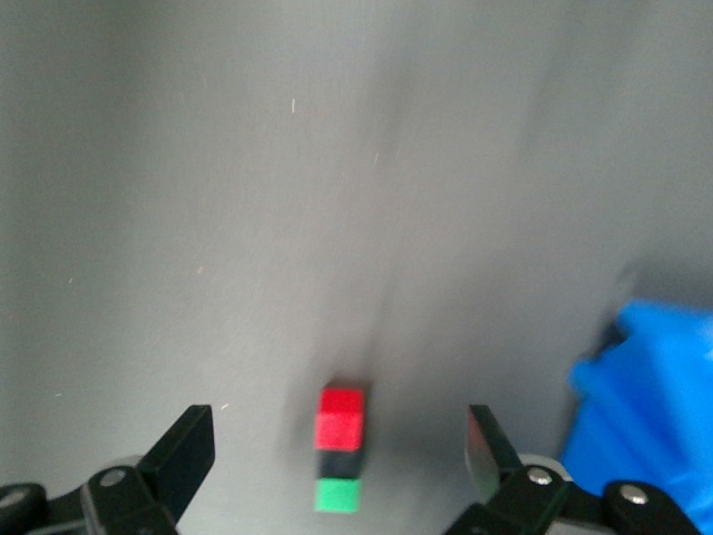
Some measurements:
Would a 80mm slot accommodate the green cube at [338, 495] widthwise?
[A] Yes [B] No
A
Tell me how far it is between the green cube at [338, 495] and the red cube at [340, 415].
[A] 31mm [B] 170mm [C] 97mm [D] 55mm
C
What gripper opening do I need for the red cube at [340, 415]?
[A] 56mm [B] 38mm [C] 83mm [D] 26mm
B
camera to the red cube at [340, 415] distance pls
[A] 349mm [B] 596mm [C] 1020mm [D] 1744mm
A
